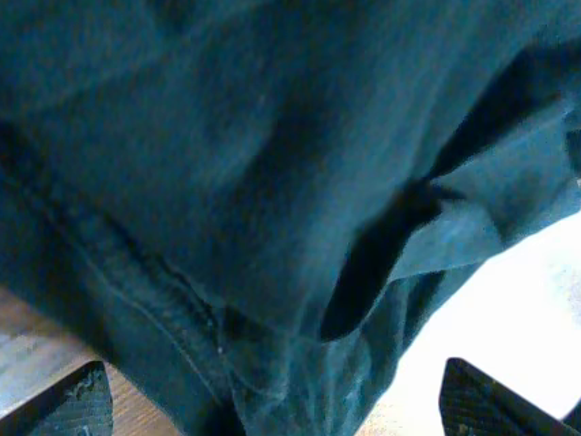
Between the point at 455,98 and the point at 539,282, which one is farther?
the point at 539,282

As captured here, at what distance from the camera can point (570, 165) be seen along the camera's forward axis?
0.492 ft

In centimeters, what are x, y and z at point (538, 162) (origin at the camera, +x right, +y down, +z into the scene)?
(7.8, -1.7, 14.1)

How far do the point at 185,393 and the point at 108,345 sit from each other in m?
0.029

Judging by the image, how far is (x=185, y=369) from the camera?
113mm

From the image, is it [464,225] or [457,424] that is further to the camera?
[464,225]

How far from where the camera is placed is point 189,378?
0.378 feet

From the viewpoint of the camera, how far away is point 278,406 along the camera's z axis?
116 mm

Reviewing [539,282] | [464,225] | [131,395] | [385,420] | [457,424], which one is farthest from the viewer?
[539,282]

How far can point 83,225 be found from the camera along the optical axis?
0.084 meters

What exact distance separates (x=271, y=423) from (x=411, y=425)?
0.373ft

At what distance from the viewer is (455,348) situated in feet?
0.645

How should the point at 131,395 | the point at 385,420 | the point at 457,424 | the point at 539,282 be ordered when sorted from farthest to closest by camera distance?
1. the point at 539,282
2. the point at 385,420
3. the point at 131,395
4. the point at 457,424

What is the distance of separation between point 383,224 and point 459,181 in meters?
0.029

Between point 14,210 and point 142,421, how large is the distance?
66 mm

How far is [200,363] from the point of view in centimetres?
11.4

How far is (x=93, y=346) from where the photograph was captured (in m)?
0.097

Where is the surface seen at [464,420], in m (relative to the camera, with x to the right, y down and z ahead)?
(0.033, 0.039, 0.084)

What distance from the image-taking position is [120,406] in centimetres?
10.8

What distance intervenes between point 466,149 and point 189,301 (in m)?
0.085

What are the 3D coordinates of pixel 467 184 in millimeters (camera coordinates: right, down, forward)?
(51, -10, 129)

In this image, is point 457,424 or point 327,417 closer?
point 457,424
